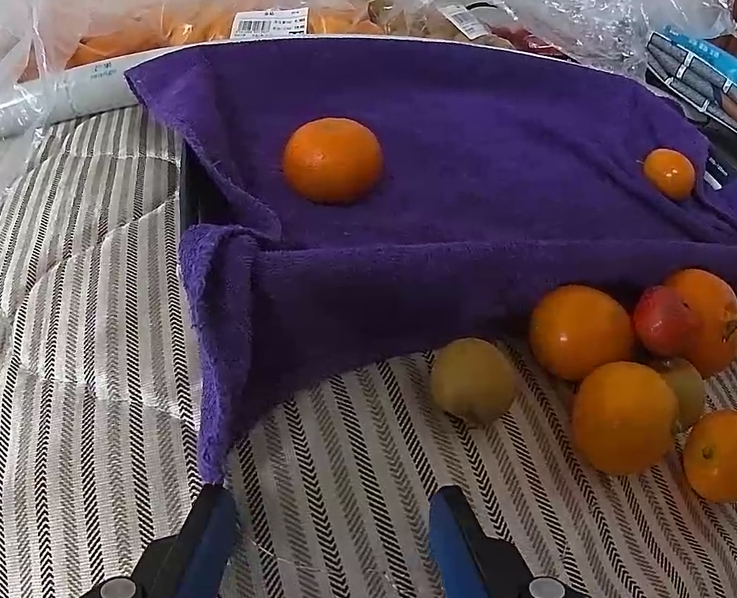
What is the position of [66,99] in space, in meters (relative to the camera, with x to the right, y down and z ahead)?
(-0.183, -0.134, 0.243)

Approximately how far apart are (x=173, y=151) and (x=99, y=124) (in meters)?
0.075

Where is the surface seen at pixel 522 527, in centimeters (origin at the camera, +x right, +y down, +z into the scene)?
(4.5, 6.2, 12.0)

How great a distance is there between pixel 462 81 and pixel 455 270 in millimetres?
212

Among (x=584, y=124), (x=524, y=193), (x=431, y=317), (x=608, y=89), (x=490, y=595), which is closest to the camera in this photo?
(x=490, y=595)

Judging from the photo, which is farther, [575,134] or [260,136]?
[575,134]

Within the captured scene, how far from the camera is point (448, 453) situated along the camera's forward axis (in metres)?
0.133

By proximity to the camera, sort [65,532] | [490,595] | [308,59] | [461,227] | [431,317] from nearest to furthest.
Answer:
[490,595], [65,532], [431,317], [461,227], [308,59]

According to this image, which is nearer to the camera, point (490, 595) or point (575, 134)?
point (490, 595)

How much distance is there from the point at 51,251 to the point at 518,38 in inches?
14.98

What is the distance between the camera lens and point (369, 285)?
0.432 ft

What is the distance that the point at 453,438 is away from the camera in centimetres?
13.7

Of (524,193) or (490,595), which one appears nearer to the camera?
(490,595)

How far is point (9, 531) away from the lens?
97mm

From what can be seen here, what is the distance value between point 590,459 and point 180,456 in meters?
0.119

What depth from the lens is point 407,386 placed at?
148 millimetres

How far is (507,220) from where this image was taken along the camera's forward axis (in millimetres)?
207

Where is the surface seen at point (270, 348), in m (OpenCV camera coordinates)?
(-0.026, 0.013, 0.127)

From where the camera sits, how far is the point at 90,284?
164 millimetres

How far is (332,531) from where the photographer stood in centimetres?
11.5

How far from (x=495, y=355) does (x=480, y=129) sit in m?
0.174

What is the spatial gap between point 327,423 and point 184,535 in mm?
59

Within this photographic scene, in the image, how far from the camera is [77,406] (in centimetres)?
13.0
